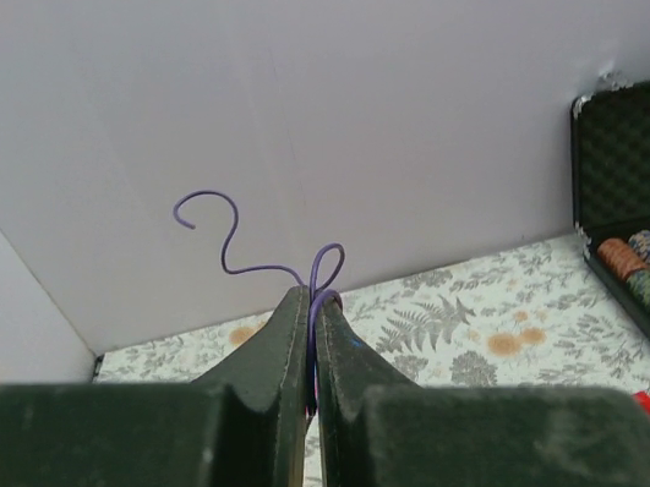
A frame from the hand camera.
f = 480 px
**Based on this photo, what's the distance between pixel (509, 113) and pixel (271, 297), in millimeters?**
approximately 449 millimeters

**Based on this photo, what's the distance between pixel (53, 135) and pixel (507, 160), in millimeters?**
approximately 612 millimeters

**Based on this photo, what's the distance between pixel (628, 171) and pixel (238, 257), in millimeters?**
approximately 579 millimeters

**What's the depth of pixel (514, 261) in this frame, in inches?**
approximately 30.0 inches

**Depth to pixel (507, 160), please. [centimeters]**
approximately 70.0 centimeters

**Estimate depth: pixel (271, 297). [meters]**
approximately 0.779 meters

